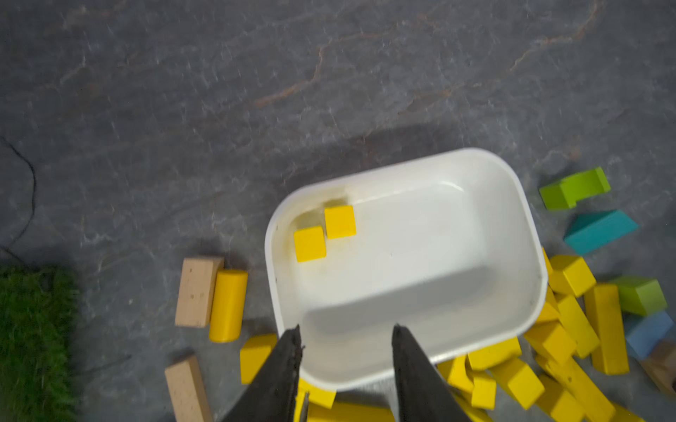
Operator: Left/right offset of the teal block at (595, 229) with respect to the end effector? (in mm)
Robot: Right by 292 mm
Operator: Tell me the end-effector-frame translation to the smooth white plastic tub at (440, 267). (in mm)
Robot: Right by 116 mm; down by 95 mm; forward by 155 mm
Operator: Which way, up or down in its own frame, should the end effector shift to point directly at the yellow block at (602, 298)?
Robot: Down
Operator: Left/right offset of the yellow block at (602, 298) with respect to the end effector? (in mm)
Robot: Right by 299 mm
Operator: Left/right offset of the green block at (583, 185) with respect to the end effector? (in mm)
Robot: Right by 289 mm
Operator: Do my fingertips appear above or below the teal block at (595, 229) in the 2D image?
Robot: Below
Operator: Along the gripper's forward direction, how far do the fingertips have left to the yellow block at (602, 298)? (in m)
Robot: 0.135 m
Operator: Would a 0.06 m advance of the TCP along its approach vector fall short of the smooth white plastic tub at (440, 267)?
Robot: Yep
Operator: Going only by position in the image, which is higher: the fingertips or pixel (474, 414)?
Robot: The fingertips
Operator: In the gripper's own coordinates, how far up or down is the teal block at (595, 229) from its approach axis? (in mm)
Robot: Down by 55 mm
